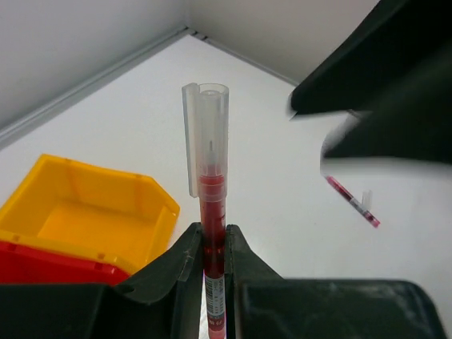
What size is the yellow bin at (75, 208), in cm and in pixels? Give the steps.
Actual size ~ 18.2 cm
Edges: (14, 193), (171, 233)
Size in pixels = sqrt((171 - 14)**2 + (233 - 193)**2) = 162 px
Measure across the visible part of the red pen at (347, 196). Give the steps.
Actual size ~ 11.5 cm
Edges: (326, 176), (377, 225)
Size in pixels = sqrt((377 - 326)**2 + (225 - 176)**2) = 71 px
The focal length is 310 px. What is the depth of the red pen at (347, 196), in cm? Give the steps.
Distance = focal length * actual size / size in pixels = 310 * 11.5 / 71 = 50.2 cm
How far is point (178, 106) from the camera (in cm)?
58.8
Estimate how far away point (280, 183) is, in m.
0.521
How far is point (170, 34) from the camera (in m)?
0.770
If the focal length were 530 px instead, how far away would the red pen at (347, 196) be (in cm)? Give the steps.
Distance = focal length * actual size / size in pixels = 530 * 11.5 / 71 = 85.8 cm
